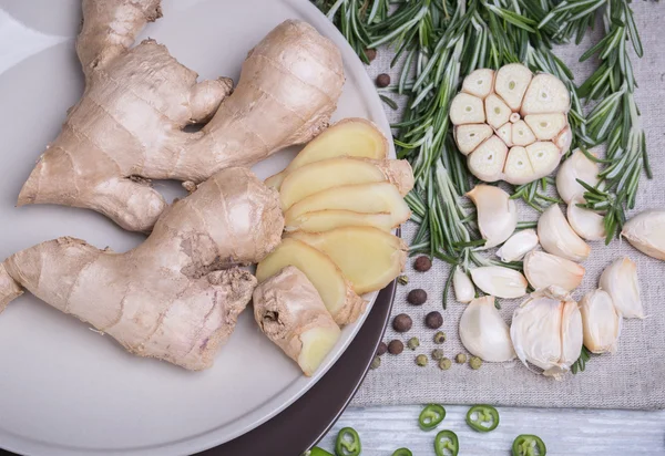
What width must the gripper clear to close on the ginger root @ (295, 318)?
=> 0.025 m
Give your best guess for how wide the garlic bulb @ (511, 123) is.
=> 0.055 m
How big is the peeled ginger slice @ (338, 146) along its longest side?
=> 0.051 m
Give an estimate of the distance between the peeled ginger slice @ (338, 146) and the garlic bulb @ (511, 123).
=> 0.091 m
